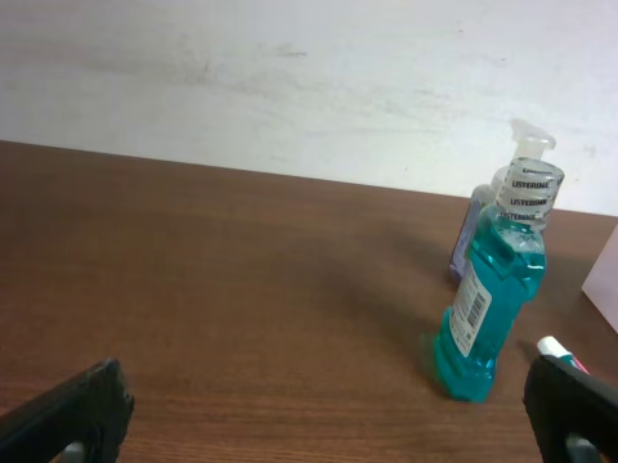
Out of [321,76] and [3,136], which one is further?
[3,136]

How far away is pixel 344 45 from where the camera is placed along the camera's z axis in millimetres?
538

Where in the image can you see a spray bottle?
(466,236)

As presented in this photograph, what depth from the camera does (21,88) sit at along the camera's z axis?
1.931 feet

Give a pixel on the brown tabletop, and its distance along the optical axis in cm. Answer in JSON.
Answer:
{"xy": [177, 283], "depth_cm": 38.2}

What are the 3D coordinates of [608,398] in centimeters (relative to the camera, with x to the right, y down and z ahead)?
(5.1, 2.8, 6.7)

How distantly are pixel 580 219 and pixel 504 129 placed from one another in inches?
7.33

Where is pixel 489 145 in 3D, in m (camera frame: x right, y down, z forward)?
(0.262, -0.124, 0.591)

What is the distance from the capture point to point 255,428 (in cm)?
26.6

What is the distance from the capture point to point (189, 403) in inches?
10.93

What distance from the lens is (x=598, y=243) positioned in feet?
1.789

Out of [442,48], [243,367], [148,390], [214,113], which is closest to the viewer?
[148,390]

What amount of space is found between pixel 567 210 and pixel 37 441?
72.2 centimetres

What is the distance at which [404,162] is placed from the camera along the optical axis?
0.611 m

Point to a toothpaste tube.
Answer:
(558, 350)

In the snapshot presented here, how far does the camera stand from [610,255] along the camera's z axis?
1.350 feet

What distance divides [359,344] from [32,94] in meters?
0.565

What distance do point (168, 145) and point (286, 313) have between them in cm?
37.1

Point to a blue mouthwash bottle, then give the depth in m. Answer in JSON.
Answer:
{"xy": [493, 302], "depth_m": 0.265}

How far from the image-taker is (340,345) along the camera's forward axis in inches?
13.26

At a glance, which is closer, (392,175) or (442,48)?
(442,48)
